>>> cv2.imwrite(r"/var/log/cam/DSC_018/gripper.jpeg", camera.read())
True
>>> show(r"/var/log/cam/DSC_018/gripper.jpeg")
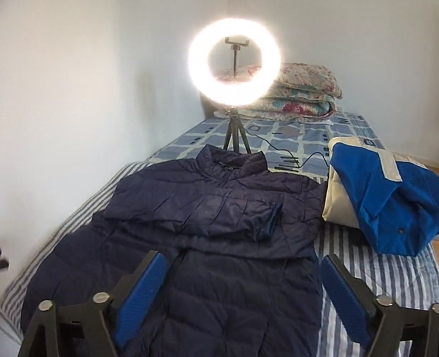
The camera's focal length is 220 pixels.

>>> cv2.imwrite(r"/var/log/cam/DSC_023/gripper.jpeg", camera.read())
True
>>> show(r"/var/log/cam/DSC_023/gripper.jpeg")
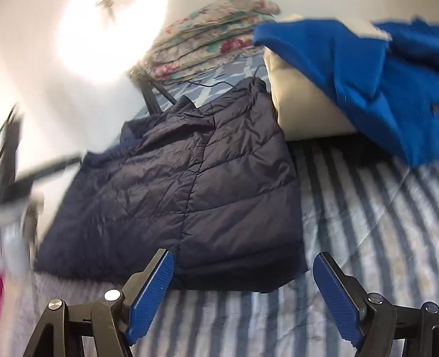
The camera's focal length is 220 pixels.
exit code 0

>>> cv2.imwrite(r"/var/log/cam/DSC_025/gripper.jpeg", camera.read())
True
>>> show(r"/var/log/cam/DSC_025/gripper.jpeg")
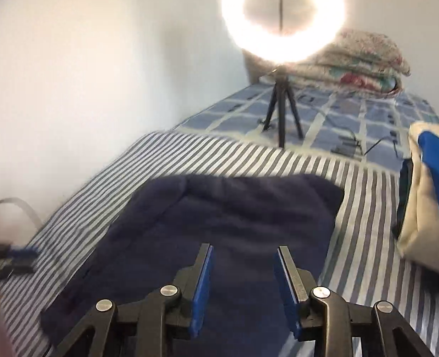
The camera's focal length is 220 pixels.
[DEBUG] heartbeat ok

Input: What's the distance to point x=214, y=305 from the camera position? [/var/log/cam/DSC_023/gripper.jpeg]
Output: 17.7 cm.
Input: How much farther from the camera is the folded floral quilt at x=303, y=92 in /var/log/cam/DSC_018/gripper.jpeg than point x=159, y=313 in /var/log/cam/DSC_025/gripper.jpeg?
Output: 98.0 cm.
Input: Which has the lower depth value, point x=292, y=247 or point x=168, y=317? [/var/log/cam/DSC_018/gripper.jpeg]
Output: Point x=168, y=317.
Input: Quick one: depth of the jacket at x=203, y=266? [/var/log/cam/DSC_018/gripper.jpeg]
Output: 37.4 cm.
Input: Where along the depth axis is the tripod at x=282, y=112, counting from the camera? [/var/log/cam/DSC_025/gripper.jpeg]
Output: 49.1 cm.
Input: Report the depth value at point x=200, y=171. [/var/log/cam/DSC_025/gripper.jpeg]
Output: 48.6 cm.
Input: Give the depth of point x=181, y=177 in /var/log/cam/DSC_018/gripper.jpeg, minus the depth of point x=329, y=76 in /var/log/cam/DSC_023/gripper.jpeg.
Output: 49.6 cm.
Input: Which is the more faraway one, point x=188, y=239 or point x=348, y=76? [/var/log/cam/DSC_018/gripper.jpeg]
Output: Point x=348, y=76.
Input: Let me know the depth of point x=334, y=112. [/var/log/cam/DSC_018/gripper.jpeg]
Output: 103.8 cm.
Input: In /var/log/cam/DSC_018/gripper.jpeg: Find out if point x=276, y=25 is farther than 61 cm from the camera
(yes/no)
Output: Yes.
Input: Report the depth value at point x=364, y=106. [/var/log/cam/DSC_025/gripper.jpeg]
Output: 69.8 cm.
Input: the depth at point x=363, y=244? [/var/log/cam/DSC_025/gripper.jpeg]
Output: 26.0 cm.
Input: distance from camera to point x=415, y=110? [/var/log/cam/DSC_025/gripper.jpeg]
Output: 66.0 cm.
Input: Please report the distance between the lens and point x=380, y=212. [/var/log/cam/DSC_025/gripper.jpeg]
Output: 29.7 cm.
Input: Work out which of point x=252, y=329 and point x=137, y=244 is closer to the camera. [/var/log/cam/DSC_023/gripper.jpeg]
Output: Point x=252, y=329.
